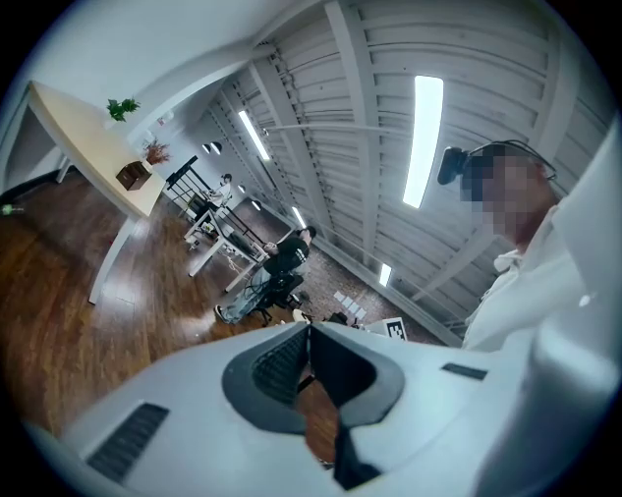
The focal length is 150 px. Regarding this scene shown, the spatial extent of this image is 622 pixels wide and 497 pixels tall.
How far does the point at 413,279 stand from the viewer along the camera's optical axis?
282.5 cm

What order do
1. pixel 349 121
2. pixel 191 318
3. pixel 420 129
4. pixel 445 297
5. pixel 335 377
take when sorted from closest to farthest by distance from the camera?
1. pixel 335 377
2. pixel 420 129
3. pixel 191 318
4. pixel 349 121
5. pixel 445 297

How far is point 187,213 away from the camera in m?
2.751

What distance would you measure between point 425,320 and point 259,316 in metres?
3.735

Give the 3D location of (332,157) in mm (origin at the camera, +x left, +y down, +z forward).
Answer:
(-363, -1539, 2257)

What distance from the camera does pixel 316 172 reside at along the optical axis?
2.857 metres

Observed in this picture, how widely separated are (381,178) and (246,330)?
2.733m

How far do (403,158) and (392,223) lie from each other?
1.131 metres

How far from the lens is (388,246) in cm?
276.5

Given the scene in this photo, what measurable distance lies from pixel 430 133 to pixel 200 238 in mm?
3688

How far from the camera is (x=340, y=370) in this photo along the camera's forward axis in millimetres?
73

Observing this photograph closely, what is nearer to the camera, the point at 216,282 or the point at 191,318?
the point at 191,318

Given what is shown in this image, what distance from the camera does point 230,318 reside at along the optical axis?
1.499m

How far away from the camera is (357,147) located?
177.4cm

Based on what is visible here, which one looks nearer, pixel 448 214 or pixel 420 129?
pixel 420 129

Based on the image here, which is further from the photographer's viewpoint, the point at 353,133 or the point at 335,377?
the point at 353,133

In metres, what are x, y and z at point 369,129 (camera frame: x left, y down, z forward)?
(-0.575, -1.172, 1.159)

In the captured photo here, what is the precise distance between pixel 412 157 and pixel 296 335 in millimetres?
1373

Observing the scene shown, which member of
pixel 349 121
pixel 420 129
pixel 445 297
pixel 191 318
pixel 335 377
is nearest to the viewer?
pixel 335 377

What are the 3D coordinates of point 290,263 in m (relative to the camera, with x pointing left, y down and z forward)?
(0.229, 0.169, 1.624)

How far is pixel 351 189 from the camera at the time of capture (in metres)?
2.503

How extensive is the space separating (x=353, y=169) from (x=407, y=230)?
1311mm

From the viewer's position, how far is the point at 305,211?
4.203m
